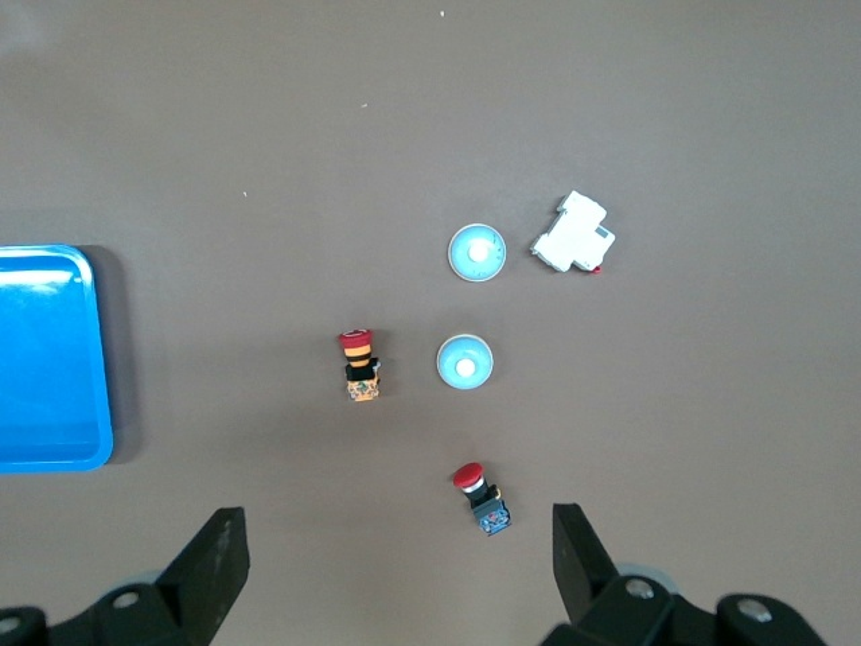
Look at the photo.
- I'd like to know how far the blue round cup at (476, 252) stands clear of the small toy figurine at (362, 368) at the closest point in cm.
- ~11.4 cm.
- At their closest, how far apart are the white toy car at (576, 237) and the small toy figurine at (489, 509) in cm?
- ~23.8 cm.
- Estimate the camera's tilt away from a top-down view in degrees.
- ~7°.
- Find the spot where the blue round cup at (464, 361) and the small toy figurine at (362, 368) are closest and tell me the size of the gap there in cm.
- ~6.7 cm.
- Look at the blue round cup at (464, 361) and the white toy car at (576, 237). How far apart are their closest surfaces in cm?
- ~10.7 cm.
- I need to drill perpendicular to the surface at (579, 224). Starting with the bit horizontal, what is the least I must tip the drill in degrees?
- ~89°.
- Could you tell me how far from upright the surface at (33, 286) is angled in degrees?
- ~88°.
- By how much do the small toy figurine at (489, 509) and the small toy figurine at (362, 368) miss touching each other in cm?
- ~13.0 cm.
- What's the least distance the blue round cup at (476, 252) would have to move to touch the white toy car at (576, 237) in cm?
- ~2.9 cm.
